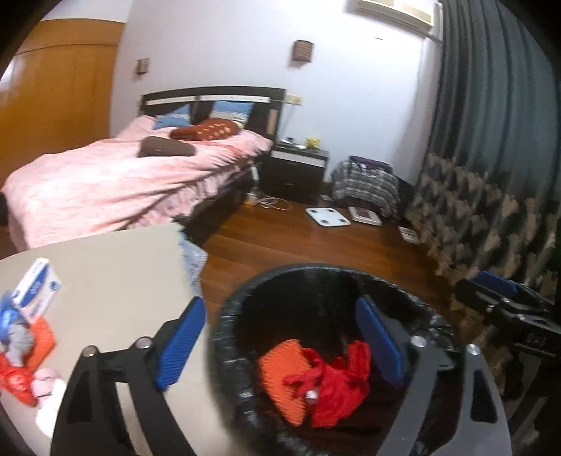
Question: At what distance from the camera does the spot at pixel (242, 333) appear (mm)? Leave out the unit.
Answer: 237

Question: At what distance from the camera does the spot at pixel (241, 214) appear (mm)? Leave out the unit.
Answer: 1571

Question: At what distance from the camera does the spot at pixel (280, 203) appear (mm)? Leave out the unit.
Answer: 1823

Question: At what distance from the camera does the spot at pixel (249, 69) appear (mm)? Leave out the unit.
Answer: 1680

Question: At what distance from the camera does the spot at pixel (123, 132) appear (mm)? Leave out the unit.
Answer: 1710

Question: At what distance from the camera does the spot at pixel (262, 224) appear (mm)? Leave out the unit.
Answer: 1496

